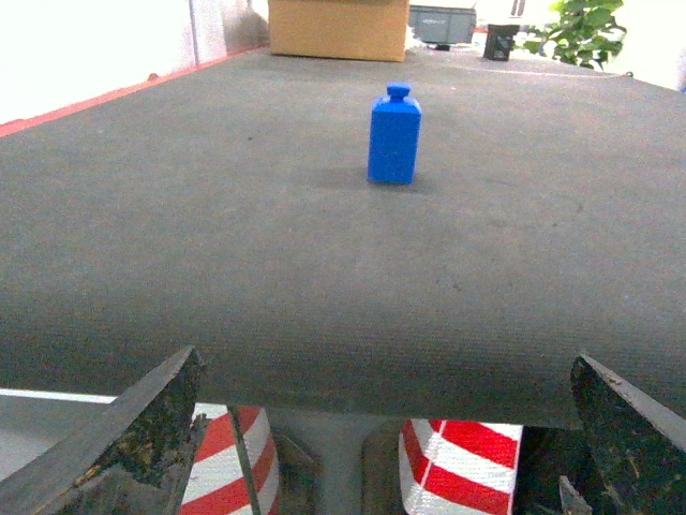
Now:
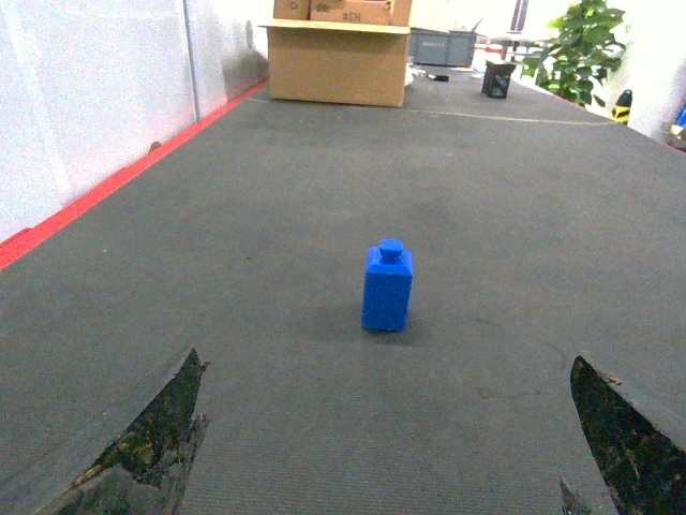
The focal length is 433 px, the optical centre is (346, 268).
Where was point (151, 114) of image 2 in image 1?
[149, 42]
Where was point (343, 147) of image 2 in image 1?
[345, 81]
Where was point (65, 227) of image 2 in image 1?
[60, 118]
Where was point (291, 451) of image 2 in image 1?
[295, 253]
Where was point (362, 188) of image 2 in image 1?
[365, 104]
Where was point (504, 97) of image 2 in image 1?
[506, 59]
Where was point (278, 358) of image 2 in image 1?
[280, 198]
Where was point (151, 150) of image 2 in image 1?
[149, 79]
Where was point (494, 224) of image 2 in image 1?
[501, 128]
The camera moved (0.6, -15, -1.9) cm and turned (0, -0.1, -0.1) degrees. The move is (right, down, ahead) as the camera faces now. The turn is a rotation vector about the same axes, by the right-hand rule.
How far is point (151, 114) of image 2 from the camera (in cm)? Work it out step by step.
Match in image 1: (149, 42)
Lens distortion: small
Without the rotation = (149, 42) rotated by (0, 0.1, 0.1) degrees = (150, 42)
Parallax in y = 42 - 114 = -72 px
Pixels from centre = 42 - 268 = -226 px
Depth = (focal length * move down - pixels from centre * move ahead) / parallax = (433 * (-15) - (-226) * (-1.9)) / (-72) = (-6495 - 429.4) / (-72) = -6924.4 / (-72) = 96.2 cm
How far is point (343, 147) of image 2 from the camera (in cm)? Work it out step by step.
Match in image 1: (345, 81)
Lens distortion: small
Without the rotation = (345, 81) rotated by (0, 0.1, 0.1) degrees = (346, 81)
Parallax in y = 81 - 147 = -66 px
Pixels from centre = 81 - 268 = -187 px
Depth = (focal length * move down - pixels from centre * move ahead) / parallax = (433 * (-15) - (-187) * (-1.9)) / (-66) = (-6495 - 355.3) / (-66) = -6850.3 / (-66) = 103.8 cm
